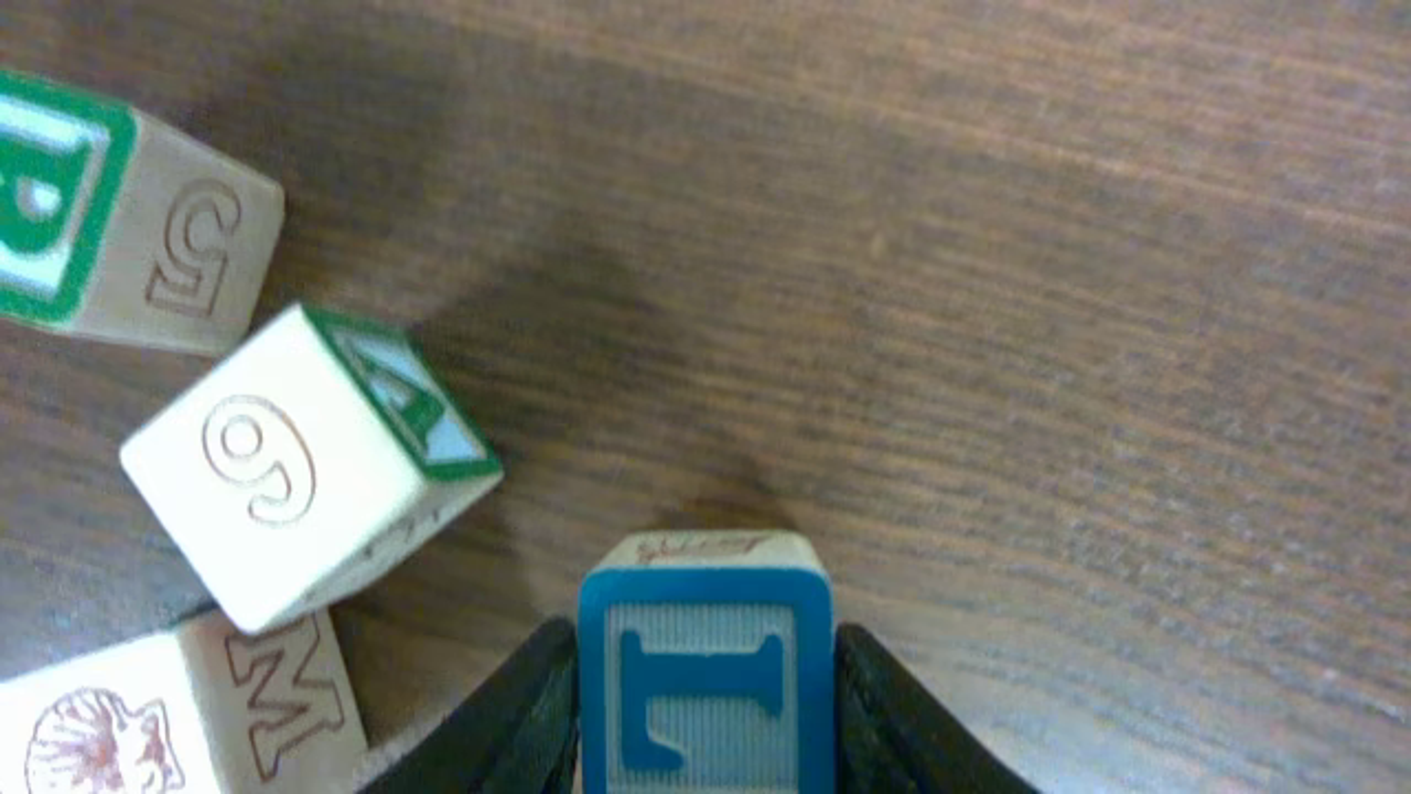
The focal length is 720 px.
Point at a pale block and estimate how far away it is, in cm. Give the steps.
Position in the image: (139, 219)
Endpoints: (87, 335), (150, 117)
Size in pixels = sqrt((150 - 87)**2 + (335 - 117)**2) = 227 px
Actual size ~ 3.0 cm
Distance from the camera = focal length * actual size / size in pixels = 720 * 3.0 / 227 = 9.5 cm
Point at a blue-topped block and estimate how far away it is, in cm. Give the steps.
Position in the image: (702, 603)
Endpoints: (580, 662), (832, 662)
Size in pixels = 832 - 580 = 252 px
Actual size ~ 3.0 cm
Distance from the camera = focal length * actual size / size in pixels = 720 * 3.0 / 252 = 8.6 cm
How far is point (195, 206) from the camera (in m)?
0.103
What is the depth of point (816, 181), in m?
0.118
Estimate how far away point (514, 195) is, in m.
0.120
